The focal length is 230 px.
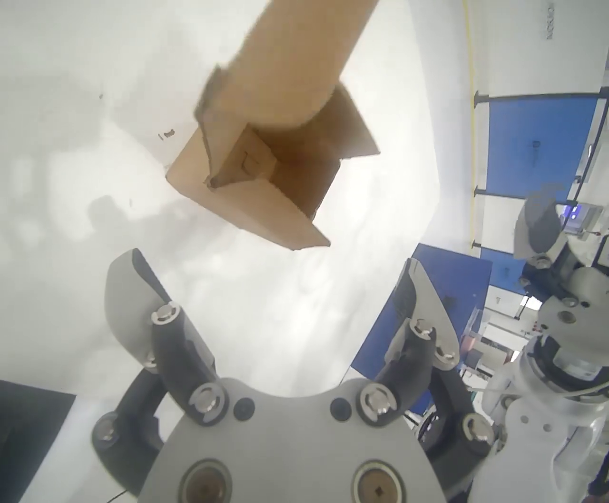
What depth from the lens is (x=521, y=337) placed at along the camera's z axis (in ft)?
15.046

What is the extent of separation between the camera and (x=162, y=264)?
18.7cm

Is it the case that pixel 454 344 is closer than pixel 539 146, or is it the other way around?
pixel 454 344

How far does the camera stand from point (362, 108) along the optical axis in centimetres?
29.6

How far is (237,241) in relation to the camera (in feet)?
0.750

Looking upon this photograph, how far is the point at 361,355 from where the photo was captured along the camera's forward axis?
541 millimetres

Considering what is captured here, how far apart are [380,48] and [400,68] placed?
0.189 ft

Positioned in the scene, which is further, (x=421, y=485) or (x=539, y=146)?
(x=539, y=146)

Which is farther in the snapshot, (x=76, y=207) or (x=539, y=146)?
(x=539, y=146)

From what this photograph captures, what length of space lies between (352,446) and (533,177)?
3.979m

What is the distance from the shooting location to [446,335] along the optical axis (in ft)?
0.274

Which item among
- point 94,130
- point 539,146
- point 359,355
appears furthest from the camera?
point 539,146

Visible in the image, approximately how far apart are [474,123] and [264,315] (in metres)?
3.491

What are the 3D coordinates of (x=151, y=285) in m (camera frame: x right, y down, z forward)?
(-0.053, 0.012, 0.082)

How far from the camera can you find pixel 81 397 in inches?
6.74

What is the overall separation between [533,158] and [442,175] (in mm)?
1264

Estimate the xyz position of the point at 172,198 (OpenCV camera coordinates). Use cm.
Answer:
(-9.8, -4.2, 17.9)

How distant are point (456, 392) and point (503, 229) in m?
4.732

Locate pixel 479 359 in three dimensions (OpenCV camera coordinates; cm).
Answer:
(67.0, 39.4, 79.4)

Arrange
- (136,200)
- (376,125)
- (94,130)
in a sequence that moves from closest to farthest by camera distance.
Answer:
(94,130), (136,200), (376,125)

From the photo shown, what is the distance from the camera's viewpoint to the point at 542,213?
150mm

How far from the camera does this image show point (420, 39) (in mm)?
1482

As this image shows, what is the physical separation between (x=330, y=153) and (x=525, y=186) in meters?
3.987
